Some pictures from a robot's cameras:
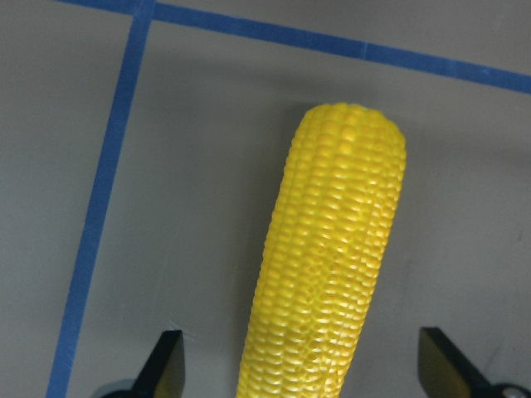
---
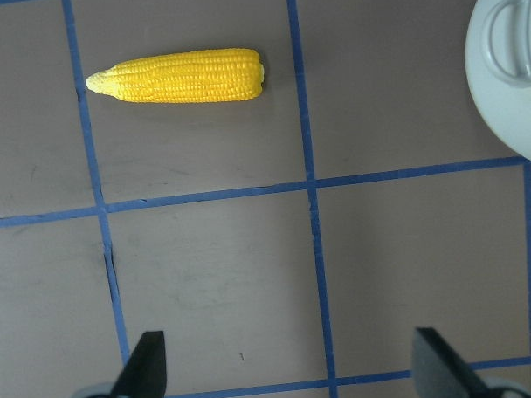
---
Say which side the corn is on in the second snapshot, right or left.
left
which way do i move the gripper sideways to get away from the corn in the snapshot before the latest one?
left
